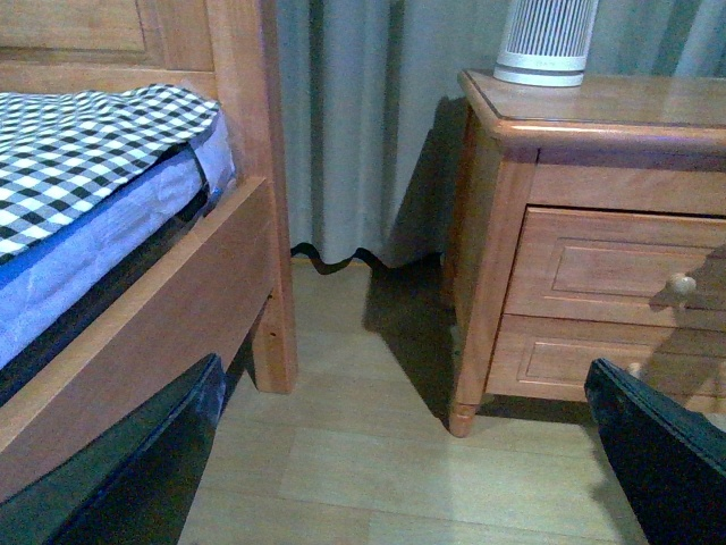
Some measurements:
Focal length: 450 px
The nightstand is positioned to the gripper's right.
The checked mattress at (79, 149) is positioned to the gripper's left.
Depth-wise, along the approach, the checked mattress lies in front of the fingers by 261 mm.
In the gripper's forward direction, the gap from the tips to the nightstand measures 378 mm.
